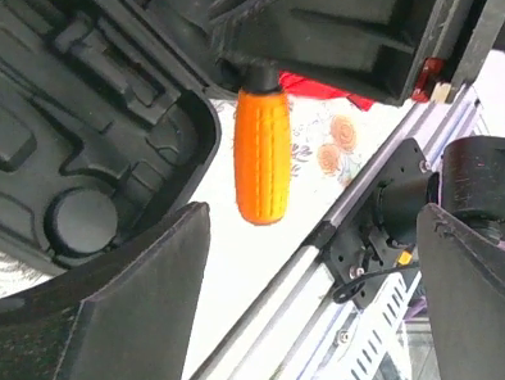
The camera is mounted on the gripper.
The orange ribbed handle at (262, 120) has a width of 24 mm.
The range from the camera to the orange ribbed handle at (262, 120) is 212 mm.
